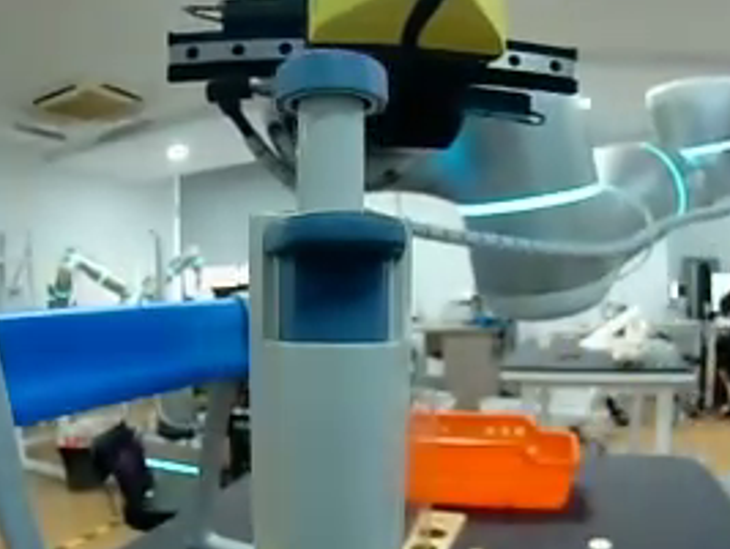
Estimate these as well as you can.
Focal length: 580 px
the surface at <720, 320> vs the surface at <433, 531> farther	the surface at <720, 320>
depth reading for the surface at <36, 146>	467 centimetres
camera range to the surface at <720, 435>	349 centimetres
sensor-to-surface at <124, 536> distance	223 centimetres
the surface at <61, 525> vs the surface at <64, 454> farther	the surface at <64, 454>
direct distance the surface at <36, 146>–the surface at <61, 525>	374 centimetres
